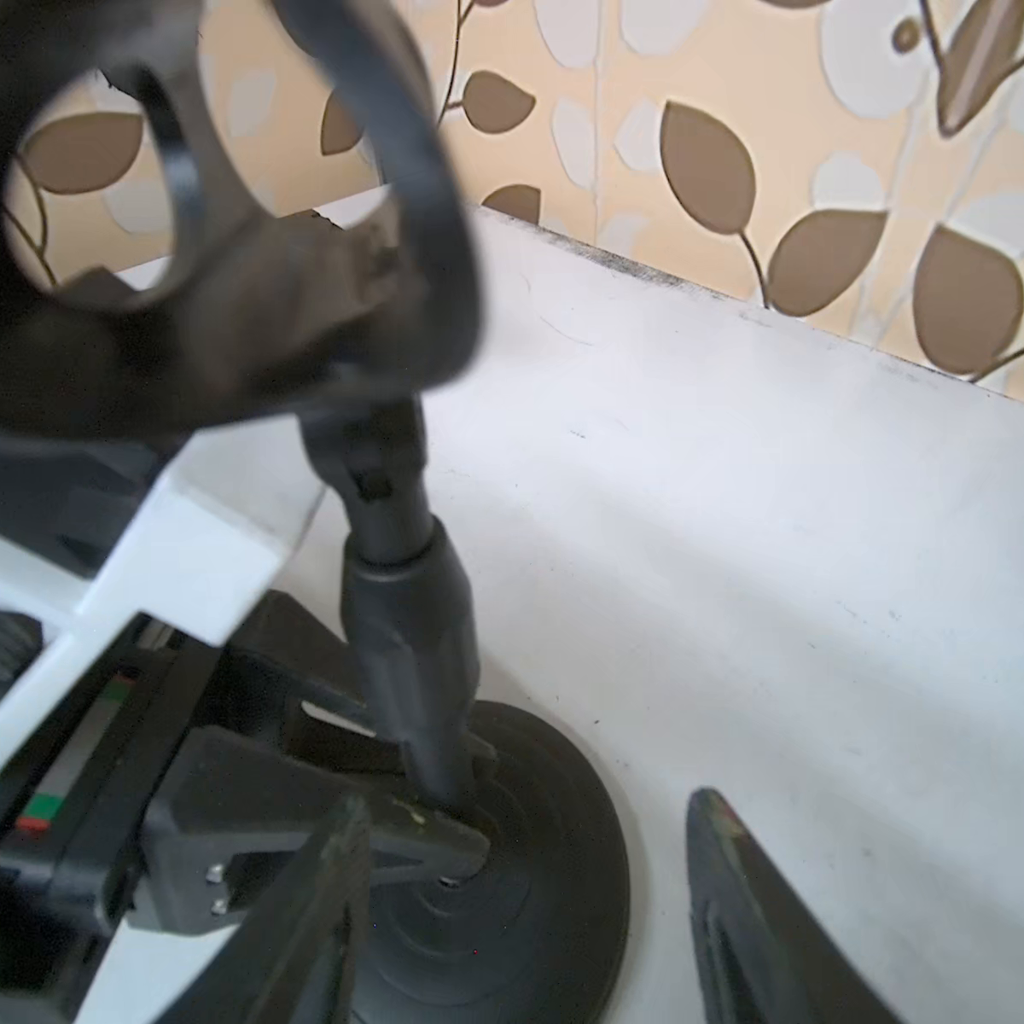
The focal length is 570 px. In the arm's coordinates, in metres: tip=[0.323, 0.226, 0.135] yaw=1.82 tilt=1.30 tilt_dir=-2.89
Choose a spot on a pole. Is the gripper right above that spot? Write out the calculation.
Pole: pixel (407, 613)
Going straight down, the gripper lands at: (525, 994)
Gap right in the image: about -0.021 m
Gap up in the image: about 0.028 m
Image right, in the arm's axes = (cos(yaw), sin(yaw)) = (cos(1.82), sin(1.82)) = (-0.247, 0.969)
Image up, in the arm's axes = (-sin(yaw), cos(yaw)) = (-0.969, -0.247)
Move = gap right * image right + gap up * image up = -0.021 * (-0.247, 0.969) + 0.028 * (-0.969, -0.247) = (-0.022, -0.027) m
Target = tip + move = (0.323, 0.226) + (-0.022, -0.027) = (0.301, 0.199) m
Distance to move = sqrt((-0.022)^2 + (-0.027)^2) = 0.035 m
Lined up (within 0.02 m)? 0.035 >= 0.02, so no
